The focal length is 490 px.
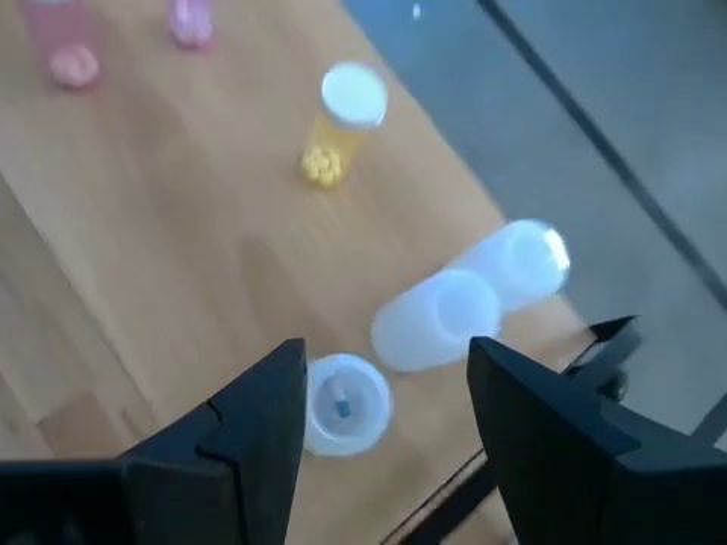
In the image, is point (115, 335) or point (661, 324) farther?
point (661, 324)

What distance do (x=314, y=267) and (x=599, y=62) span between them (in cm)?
201.4

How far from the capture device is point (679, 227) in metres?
1.73

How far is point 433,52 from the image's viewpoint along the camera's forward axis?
1630 millimetres

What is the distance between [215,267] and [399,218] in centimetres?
9.4

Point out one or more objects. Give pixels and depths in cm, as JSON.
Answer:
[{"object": "yellow bottle", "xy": [338, 124], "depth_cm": 19.0}]

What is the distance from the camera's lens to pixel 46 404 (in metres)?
0.31

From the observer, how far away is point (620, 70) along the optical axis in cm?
187.3

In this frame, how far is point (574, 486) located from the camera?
0.219 feet

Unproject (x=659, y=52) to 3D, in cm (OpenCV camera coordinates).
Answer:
(117.5, -87.7, 197.2)

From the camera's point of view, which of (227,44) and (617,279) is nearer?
(227,44)

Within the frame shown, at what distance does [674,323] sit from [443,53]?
115.8cm

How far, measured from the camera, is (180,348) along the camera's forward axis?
0.20 meters

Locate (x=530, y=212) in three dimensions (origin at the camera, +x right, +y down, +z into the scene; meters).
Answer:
(0.524, -0.188, 1.560)

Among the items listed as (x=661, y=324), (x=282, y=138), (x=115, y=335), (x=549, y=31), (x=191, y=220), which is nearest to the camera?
(x=115, y=335)

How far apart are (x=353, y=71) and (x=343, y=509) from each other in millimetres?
178

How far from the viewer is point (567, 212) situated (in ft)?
5.26

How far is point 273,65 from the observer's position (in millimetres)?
256
